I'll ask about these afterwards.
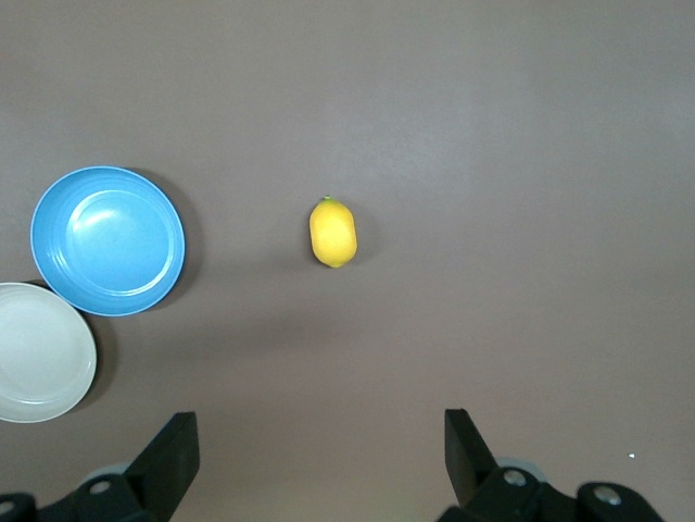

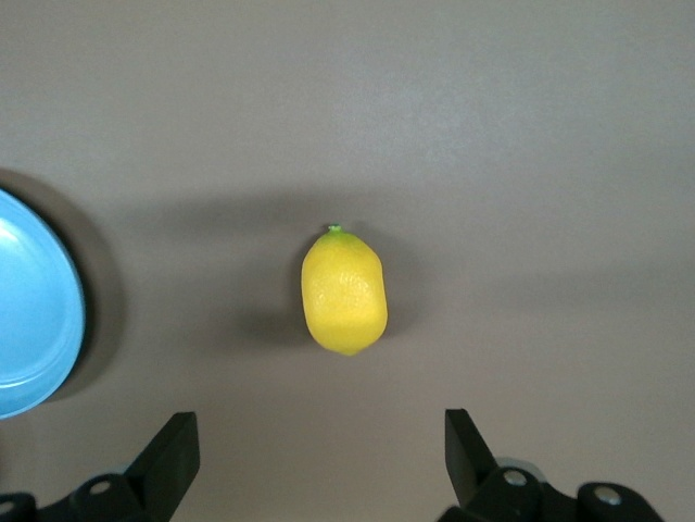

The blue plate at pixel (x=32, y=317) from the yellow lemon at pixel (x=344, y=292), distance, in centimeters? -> About 26.1 centimetres apart.
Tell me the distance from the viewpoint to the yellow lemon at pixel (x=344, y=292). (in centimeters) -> It's roughly 27.2 centimetres from the lens.
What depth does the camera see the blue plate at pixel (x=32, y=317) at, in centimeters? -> The blue plate at pixel (x=32, y=317) sits about 33.4 centimetres away.
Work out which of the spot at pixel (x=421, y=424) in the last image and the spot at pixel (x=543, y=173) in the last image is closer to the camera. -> Looks like the spot at pixel (x=543, y=173) in the last image.
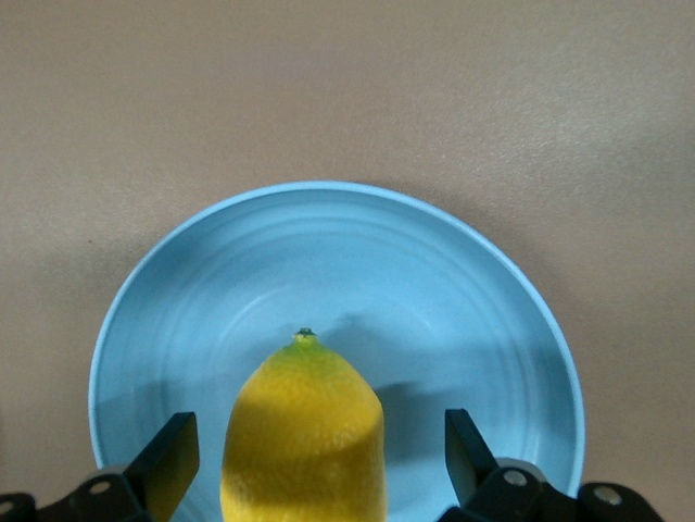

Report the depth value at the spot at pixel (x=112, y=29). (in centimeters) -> Roughly 18.3 centimetres.
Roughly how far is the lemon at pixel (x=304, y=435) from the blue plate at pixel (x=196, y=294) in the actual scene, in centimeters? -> Just about 8.4 centimetres.
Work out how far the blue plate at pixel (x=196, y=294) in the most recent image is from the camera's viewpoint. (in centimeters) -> Close to 18.3 centimetres.
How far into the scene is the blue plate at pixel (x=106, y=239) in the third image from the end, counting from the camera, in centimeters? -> It's roughly 56.6 centimetres from the lens.
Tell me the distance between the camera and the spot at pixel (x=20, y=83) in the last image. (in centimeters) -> It's 19.1 centimetres away.
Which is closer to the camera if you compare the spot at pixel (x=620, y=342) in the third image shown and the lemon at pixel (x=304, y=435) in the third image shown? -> Looks like the lemon at pixel (x=304, y=435) in the third image shown.
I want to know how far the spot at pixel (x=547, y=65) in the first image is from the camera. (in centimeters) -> Estimated at 55.4 centimetres.
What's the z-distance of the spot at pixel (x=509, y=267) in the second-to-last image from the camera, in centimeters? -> The spot at pixel (x=509, y=267) in the second-to-last image sits about 32.6 centimetres away.
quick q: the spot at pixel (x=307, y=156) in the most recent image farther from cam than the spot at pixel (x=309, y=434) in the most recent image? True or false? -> True.
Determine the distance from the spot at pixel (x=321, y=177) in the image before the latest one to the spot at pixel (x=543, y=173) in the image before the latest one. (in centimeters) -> About 16.4 centimetres apart.
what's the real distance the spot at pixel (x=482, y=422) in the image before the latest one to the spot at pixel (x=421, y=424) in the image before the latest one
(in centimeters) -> Straight line: 5.2 centimetres.
